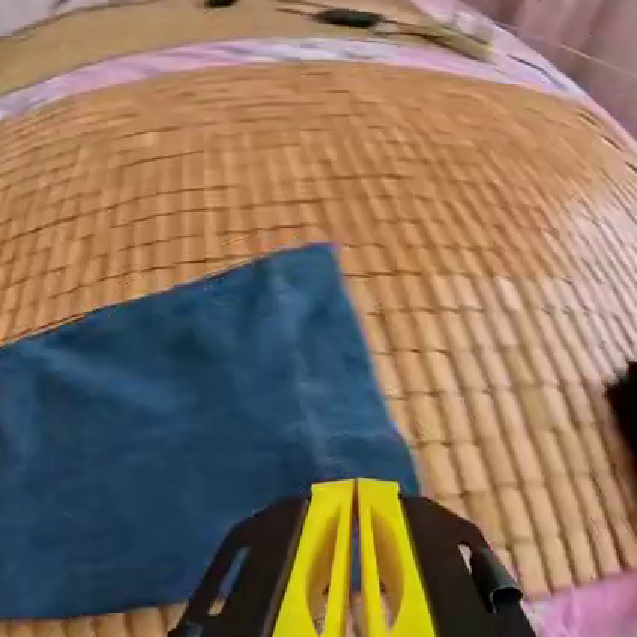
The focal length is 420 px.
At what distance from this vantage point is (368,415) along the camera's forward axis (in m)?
0.308

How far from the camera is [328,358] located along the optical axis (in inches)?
13.25

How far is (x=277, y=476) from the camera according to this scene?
0.883 feet

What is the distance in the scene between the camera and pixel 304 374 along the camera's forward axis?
32.3 centimetres

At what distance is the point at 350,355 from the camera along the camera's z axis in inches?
13.26

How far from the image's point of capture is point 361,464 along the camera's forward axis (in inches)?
11.05

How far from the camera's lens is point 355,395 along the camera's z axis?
31.8 centimetres
